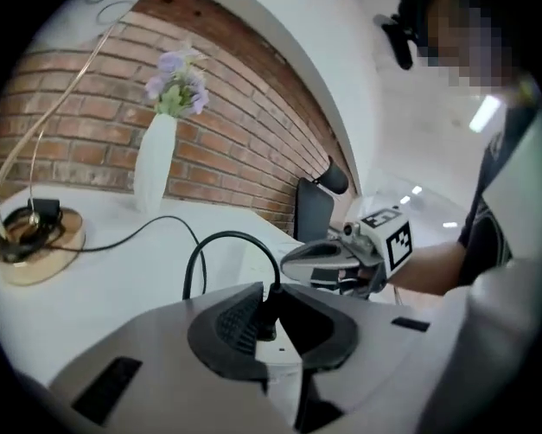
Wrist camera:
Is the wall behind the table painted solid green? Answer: No
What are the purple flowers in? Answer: A white vase
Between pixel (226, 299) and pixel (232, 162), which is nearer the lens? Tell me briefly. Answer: Pixel (226, 299) is the nearer one.
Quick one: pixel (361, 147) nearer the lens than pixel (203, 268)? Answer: no
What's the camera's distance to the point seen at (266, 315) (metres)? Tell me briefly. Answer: 0.098 m from the camera.
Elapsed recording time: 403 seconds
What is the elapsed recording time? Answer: The elapsed recording time is 403 seconds.
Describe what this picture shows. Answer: A wide-angle view from a gripper shows a white tabletop with flowers and a round wooden base with a cord, a brick wall behind it, and a person holding another device with black-and-white square markers on the right.
